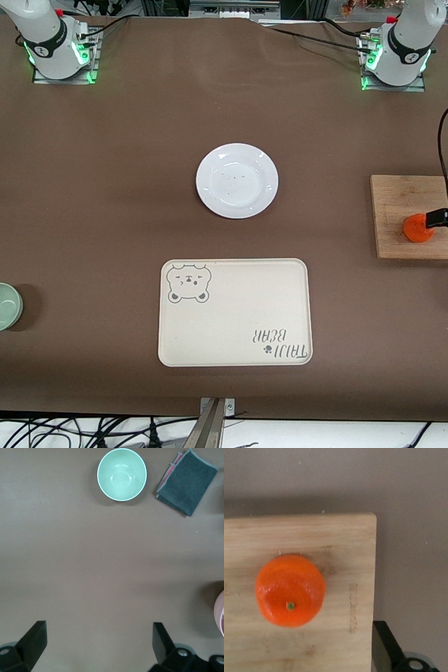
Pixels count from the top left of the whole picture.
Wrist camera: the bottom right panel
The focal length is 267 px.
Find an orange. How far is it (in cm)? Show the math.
Pixel: (290, 590)
Edge pixels: (273, 558), (306, 623)
Size in the image = √((306 − 273)² + (623 − 558)²) = 73 px
True size ≈ 7.4 cm
Distance = focal length × true size ÷ size in the image = 267 × 7.4 ÷ 73 = 27.1 cm
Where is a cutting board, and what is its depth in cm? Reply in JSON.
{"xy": [344, 564], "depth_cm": 31.4}
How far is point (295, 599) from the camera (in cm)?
25.9
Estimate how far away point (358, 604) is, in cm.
32.8
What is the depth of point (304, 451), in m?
0.293
